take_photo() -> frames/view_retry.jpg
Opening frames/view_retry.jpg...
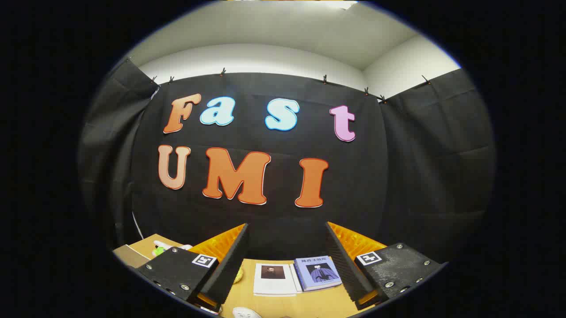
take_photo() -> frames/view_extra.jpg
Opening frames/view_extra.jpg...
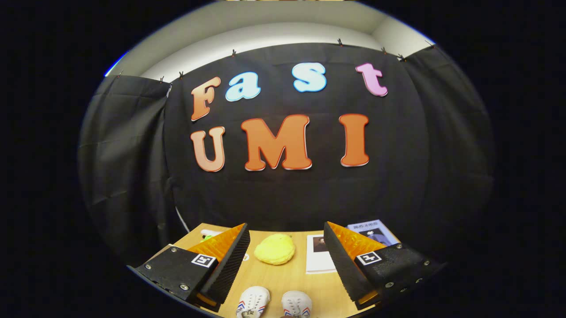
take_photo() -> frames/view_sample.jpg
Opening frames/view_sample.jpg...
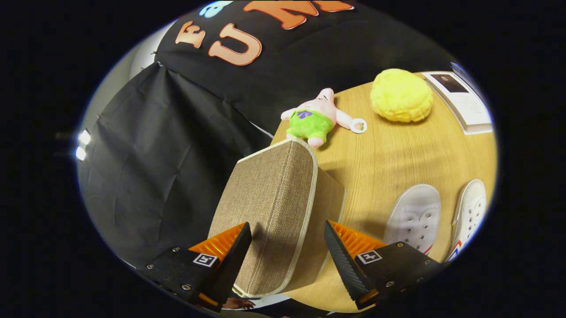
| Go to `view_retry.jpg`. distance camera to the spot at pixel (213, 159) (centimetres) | 66 |
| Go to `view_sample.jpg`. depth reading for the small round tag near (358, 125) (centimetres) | 38 |
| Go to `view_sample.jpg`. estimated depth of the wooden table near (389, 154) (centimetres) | 27 |
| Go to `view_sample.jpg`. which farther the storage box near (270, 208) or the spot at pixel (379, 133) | spot at pixel (379, 133) |
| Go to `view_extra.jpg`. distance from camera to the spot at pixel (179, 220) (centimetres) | 92 |
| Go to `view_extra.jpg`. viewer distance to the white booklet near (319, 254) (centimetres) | 48 |
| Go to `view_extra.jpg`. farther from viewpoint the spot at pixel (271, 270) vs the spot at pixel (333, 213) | spot at pixel (333, 213) |
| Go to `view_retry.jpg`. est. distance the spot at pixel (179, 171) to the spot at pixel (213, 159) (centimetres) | 25 |
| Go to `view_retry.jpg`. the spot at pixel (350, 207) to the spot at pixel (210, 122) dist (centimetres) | 91 |
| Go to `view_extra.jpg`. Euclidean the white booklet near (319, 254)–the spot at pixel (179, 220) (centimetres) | 118 |
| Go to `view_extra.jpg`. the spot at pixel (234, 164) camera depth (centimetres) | 75 |
